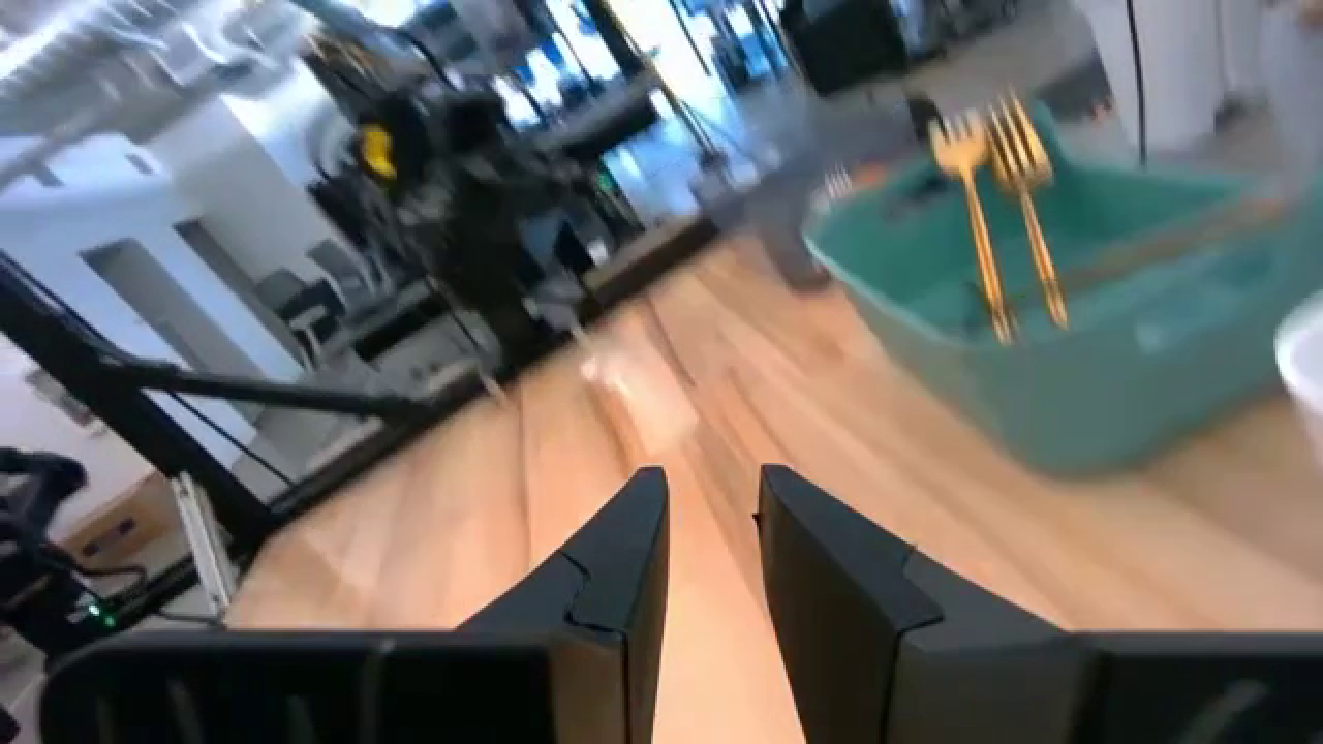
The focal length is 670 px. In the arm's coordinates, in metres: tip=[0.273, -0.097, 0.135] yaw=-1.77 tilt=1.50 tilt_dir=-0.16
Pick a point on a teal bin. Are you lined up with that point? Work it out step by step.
Teal bin: pixel (1086, 395)
Spot straight below the gripper: below the image
Offset right in the image ≈ 0.097 m
Offset up in the image ≈ 0.103 m
Image right, in the arm's axes = (cos(yaw), sin(yaw)) = (cos(-1.77), sin(-1.77)) = (-0.198, -0.980)
Image up, in the arm's axes = (-sin(yaw), cos(yaw)) = (0.980, -0.198)
Move = offset right × image right + offset up × image up = 0.097 × (-0.198, -0.980) + 0.103 × (0.980, -0.198) = (0.082, -0.115) m
Goal = tip + move = (0.273, -0.097) + (0.082, -0.115) = (0.355, -0.212) m
Length of the move = √(0.082² + (-0.115)²) = 0.141 m
Lined up (within 0.02 m)? 0.141 ≥ 0.02, so no
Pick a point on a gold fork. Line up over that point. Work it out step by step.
Gold fork: pixel (958, 135)
Spot straight below the gripper: below the image
Offset right in the image ≈ 0.153 m
Offset up in the image ≈ 0.304 m
Image right, in the arm's axes = (cos(yaw), sin(yaw)) = (cos(-1.77), sin(-1.77)) = (-0.198, -0.980)
Image up, in the arm's axes = (-sin(yaw), cos(yaw)) = (0.980, -0.198)
Move = offset right × image right + offset up × image up = 0.153 × (-0.198, -0.980) + 0.304 × (0.980, -0.198) = (0.268, -0.210) m
Goal = tip + move = (0.273, -0.097) + (0.268, -0.210) = (0.541, -0.307) m
Length of the move = √(0.268² + (-0.210)²) = 0.340 m
Lined up before moving (within 0.02 m)? 0.340 ≥ 0.02, so no
